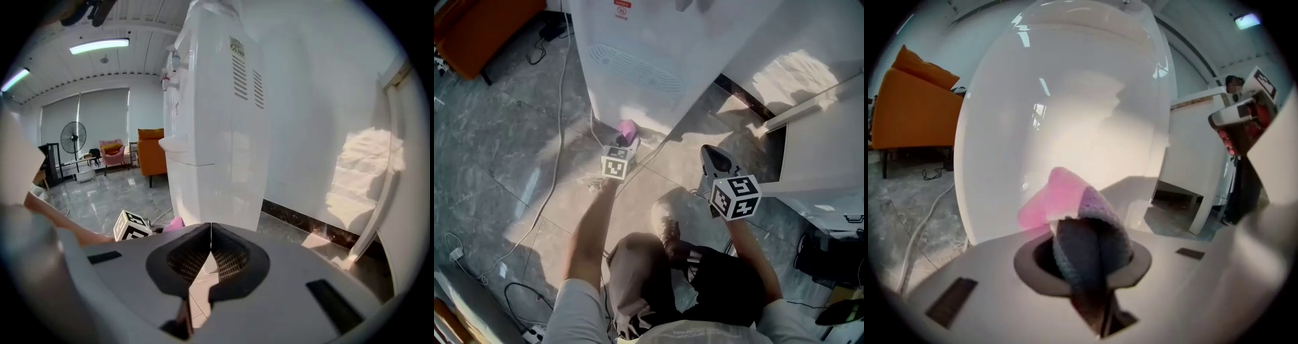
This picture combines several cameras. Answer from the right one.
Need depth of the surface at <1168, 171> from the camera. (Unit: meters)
Maybe 0.577m.

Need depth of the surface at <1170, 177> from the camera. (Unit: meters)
Maybe 0.549m.

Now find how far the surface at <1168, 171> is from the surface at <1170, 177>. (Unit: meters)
Around 0.046m, point to point.

